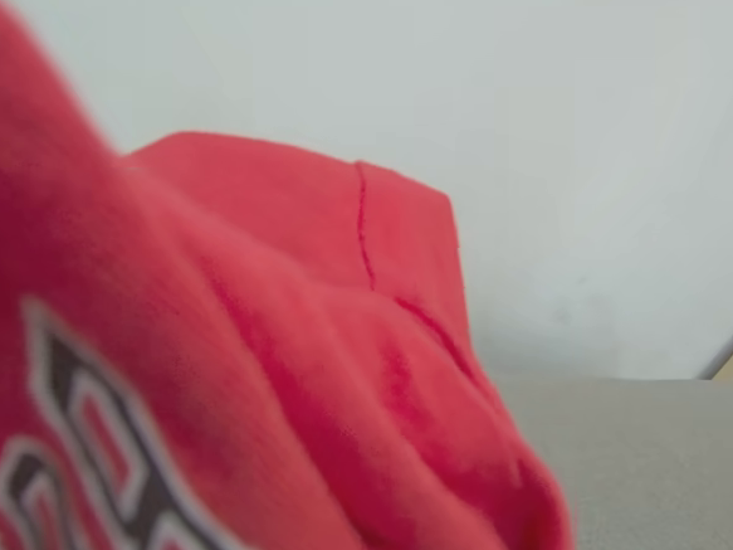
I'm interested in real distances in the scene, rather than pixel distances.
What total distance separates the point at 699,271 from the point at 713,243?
0.138ft

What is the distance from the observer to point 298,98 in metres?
0.512

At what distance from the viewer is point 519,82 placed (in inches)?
22.42

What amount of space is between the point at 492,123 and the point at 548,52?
0.259 ft

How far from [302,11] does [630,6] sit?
0.995ft

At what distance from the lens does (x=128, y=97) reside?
0.467 metres

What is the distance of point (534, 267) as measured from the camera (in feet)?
2.355

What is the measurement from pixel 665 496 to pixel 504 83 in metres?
0.363

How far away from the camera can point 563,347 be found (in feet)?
2.691

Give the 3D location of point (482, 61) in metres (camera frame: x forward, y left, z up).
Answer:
(0.546, -0.101, 0.190)

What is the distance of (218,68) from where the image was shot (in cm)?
47.7

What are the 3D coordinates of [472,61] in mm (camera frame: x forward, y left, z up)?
(542, -92, 189)

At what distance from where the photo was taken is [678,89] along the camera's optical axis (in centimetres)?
63.0

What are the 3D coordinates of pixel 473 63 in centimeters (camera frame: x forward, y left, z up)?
(54.5, -9.3, 18.7)

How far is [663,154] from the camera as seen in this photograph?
0.673 metres

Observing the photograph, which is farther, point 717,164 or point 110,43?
point 717,164

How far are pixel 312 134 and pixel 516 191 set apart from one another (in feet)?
0.763

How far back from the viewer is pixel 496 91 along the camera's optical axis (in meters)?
0.567

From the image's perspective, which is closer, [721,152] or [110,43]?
[110,43]

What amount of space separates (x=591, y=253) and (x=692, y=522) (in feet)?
1.191
